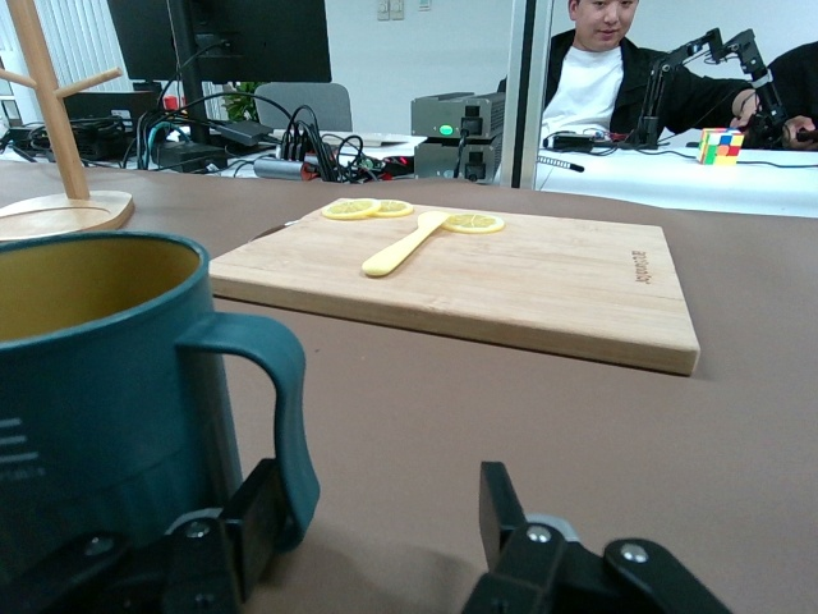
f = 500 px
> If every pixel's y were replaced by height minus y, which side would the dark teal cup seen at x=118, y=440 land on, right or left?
left
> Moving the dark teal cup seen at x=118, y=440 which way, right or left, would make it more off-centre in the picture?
left
